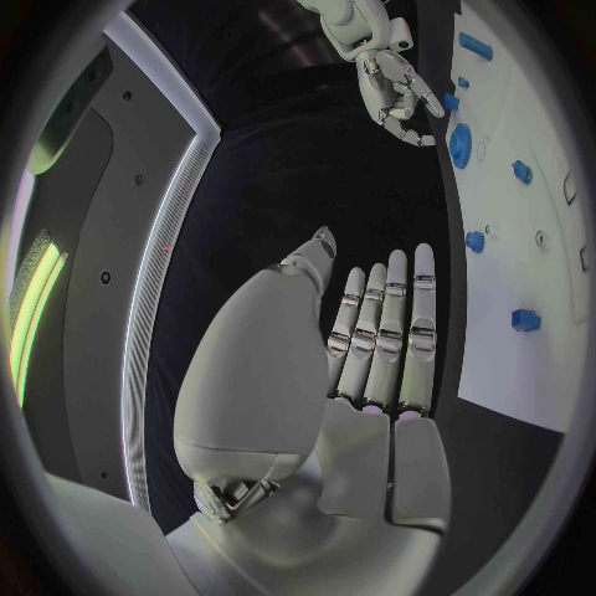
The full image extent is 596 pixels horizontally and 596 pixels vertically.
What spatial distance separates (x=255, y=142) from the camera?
38.58 inches

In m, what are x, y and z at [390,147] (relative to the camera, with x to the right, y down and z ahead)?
(0.421, -0.574, 0.608)

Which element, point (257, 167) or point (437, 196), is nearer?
point (437, 196)

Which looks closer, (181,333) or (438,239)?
(438,239)

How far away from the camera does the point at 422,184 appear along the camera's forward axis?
1.722 feet

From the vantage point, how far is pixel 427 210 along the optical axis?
50.2cm

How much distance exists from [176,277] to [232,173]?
68.7cm

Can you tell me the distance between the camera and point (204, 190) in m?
1.084

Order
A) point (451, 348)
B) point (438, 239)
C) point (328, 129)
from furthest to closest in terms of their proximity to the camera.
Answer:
point (328, 129) → point (438, 239) → point (451, 348)

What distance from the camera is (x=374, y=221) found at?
574 mm

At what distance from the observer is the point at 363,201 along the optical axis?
1.988 feet

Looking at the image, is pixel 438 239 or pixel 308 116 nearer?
pixel 438 239

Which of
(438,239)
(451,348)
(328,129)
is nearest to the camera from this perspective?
(451,348)

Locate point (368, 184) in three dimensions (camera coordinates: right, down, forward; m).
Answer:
(0.279, -0.383, 0.613)

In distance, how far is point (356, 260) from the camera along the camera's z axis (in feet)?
1.872

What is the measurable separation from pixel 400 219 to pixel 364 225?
0.463ft

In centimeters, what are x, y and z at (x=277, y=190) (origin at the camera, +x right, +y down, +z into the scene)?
(-12.1, -43.5, 77.8)

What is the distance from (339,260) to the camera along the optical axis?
1.970ft

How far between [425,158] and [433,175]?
9.3cm

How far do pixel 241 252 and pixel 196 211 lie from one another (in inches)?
25.81

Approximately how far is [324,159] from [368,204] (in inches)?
12.45

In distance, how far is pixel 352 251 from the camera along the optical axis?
0.583 m

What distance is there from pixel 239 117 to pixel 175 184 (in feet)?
2.587
